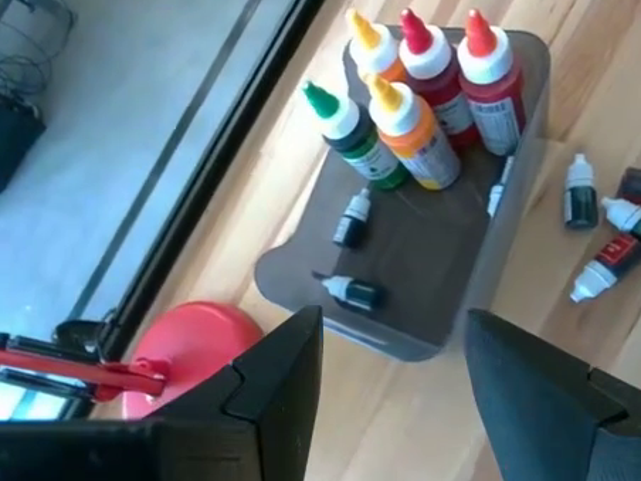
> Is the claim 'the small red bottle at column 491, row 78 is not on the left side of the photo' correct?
Yes
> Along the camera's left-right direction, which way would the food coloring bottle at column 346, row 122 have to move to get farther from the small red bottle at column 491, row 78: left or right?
Left
